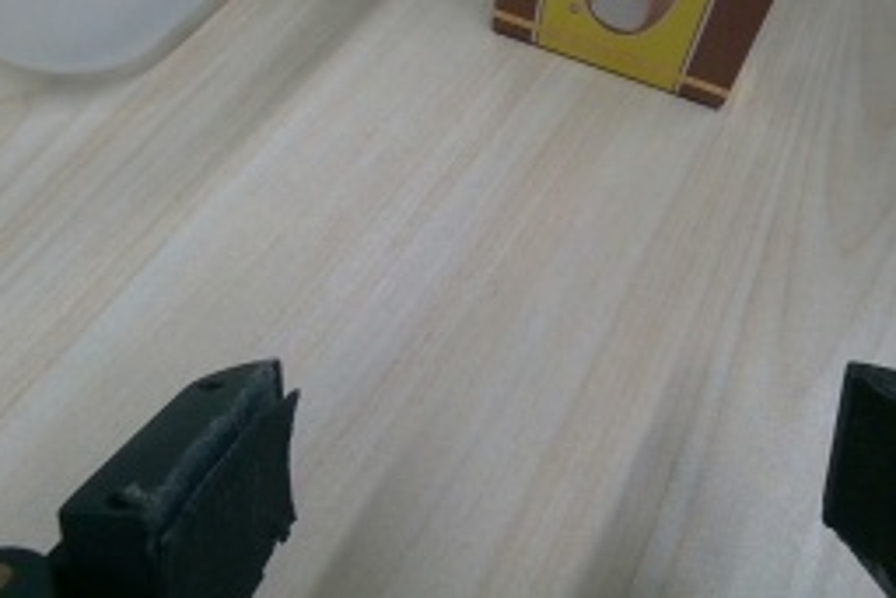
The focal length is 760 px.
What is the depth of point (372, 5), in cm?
18.5
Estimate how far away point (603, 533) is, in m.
0.128
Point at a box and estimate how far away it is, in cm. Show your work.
Location: (649, 8)
Edge pixels: (495, 24), (757, 24)
Size in pixels = 757 − 495 = 262 px
Actual size ≈ 6.0 cm
Distance = focal length × actual size ÷ size in pixels = 760 × 6.0 ÷ 262 = 17.4 cm
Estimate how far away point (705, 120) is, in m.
0.179
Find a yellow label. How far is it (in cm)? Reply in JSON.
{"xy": [645, 54], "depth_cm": 17.6}
